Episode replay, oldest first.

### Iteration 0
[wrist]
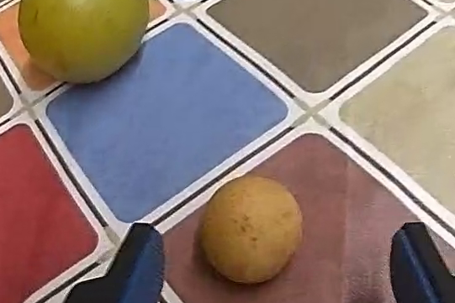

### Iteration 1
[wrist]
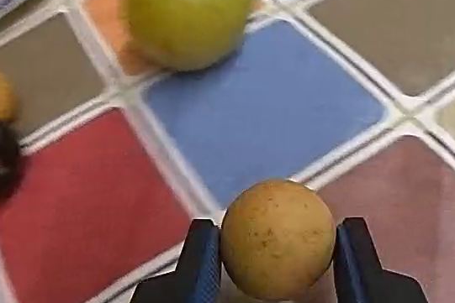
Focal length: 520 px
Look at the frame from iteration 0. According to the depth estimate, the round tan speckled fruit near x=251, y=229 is 12.8 cm from the camera.
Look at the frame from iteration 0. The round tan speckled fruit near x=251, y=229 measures 3.0 cm across.
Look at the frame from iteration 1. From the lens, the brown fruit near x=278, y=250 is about 10.5 cm away.
